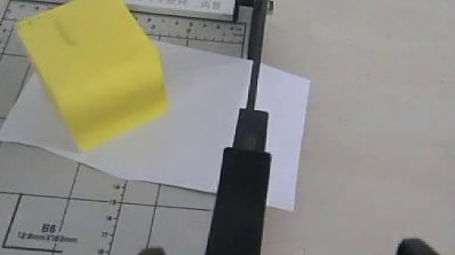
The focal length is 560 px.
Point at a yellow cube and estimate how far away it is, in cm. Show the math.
Position in the image: (97, 63)
Opposite edges: (68, 2), (132, 128)
Size in the image = sqrt((132 - 68)^2 + (128 - 2)^2) = 141 px
Physical size: about 8.3 cm
Depth = focal length * physical size / size in the image = 560 * 8.3 / 141 = 33.0 cm
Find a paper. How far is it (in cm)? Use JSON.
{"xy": [176, 149], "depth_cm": 35.3}
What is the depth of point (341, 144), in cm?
40.8
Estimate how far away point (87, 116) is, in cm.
32.3
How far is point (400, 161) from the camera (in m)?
0.403
